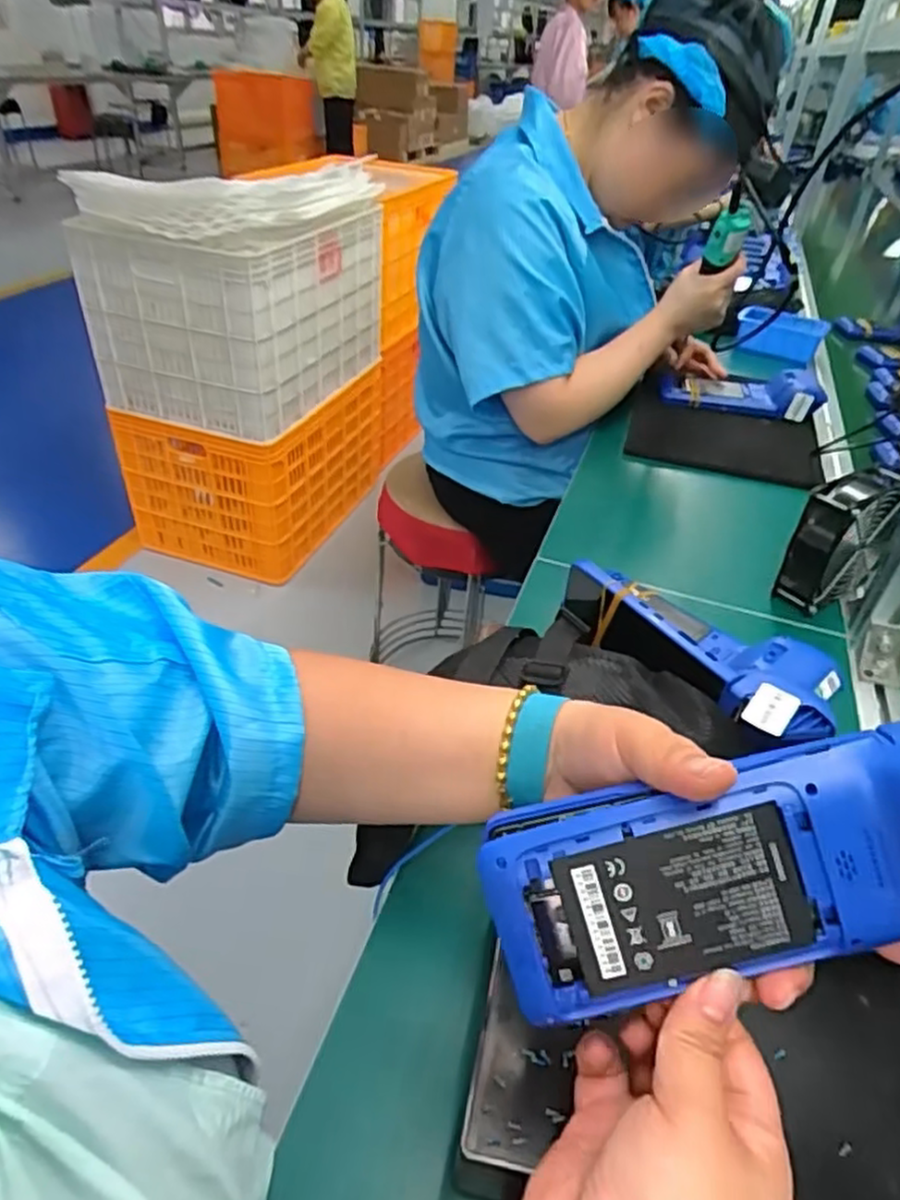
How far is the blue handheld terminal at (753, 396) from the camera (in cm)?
104.7
